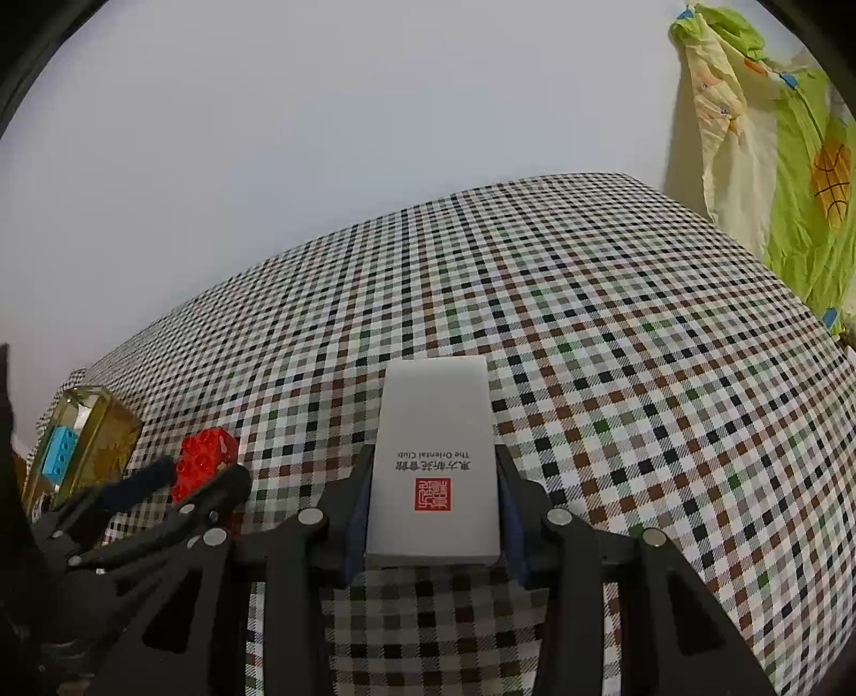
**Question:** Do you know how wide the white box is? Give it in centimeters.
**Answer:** approx. 4.2 cm

